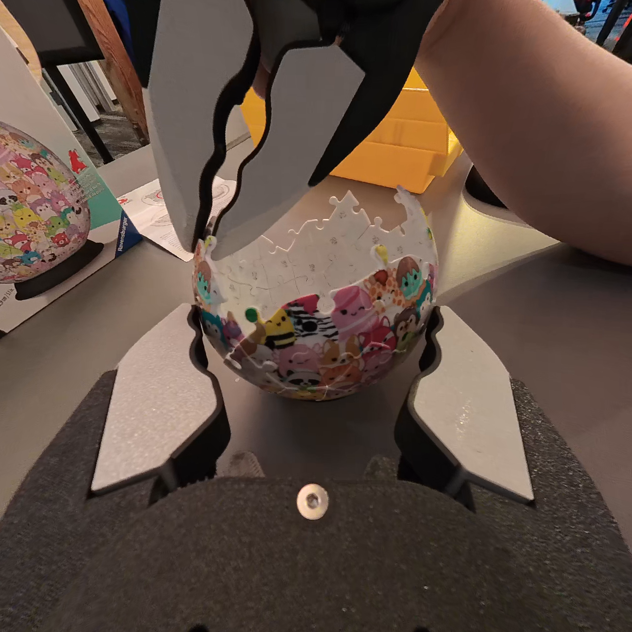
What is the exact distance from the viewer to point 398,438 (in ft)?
0.250

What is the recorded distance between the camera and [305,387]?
0.346 feet

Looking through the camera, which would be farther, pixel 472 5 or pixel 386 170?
pixel 386 170

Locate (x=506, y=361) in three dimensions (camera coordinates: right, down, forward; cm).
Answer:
(13.1, 3.2, 18.3)

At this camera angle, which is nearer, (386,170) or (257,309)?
(257,309)

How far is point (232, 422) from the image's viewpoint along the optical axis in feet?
0.555

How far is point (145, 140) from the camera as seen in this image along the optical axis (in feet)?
8.080

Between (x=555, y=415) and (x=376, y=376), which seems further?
(x=555, y=415)

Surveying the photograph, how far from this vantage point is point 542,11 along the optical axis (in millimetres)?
147

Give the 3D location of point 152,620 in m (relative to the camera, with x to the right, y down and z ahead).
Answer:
(-0.023, 0.042, 0.037)

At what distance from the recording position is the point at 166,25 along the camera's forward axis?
8.0 centimetres

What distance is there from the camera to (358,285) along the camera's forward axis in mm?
86

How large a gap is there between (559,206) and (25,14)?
1015mm

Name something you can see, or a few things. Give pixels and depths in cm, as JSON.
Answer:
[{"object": "yellow bin", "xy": [393, 154], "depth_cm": 30.5}, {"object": "puzzle ball", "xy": [342, 325], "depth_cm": 8.9}, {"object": "paper sheet", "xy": [154, 212], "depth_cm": 33.4}, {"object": "grey table", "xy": [547, 342], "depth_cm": 18.9}]

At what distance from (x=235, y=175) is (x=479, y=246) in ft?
1.119

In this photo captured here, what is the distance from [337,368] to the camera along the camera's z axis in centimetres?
9.8

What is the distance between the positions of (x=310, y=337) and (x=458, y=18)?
207 millimetres

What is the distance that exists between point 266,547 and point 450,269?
252 millimetres
